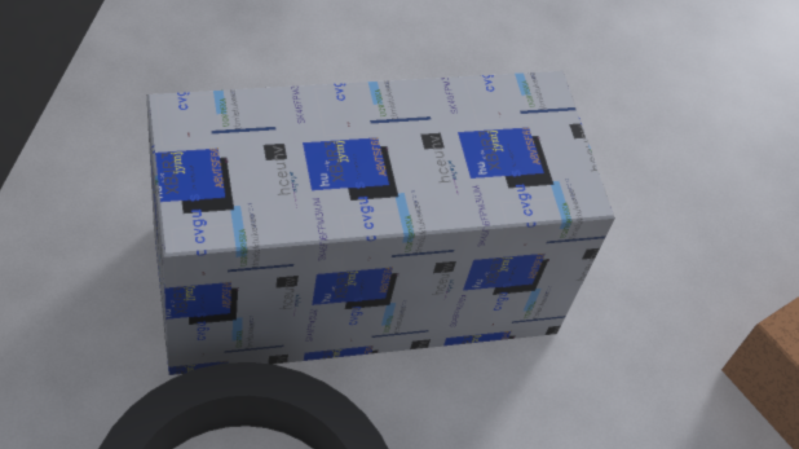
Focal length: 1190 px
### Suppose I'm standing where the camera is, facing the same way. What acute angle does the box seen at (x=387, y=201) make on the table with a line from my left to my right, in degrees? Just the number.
11

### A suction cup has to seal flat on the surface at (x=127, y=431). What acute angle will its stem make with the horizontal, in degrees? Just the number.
90

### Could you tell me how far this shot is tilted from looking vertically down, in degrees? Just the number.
36

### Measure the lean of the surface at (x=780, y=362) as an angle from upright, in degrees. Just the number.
0

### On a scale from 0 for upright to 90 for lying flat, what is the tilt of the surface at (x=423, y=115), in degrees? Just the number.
90

